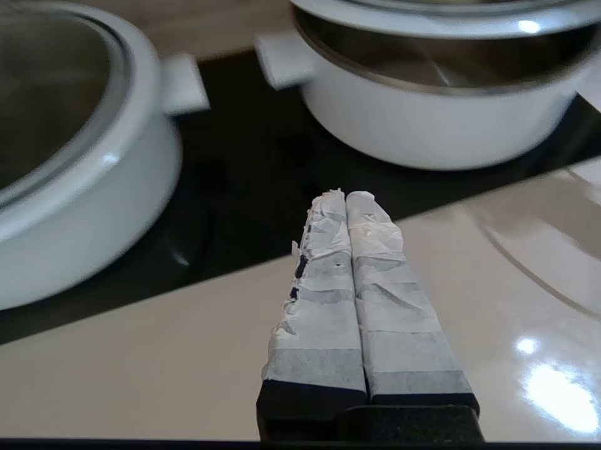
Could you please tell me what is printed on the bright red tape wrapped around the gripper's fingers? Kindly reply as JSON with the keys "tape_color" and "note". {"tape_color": "whitish grey", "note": "The tape on the fingers is not red, and no printing can be seen on it."}
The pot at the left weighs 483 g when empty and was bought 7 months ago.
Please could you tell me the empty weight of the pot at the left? 483 g
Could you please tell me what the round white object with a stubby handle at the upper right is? A cooking pot
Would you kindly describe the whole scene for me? Two white pots with lids sit on a glossy black surface that looks like a cooktop, with a shiny pale counter in front of it. A gripper with two fingers wrapped in worn, whitish tape reaches in from the bottom of the view. Light reflects brightly off the counter at the lower right.
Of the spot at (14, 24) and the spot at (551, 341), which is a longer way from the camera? The spot at (14, 24)
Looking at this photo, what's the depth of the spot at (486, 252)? Approximately 396 millimetres
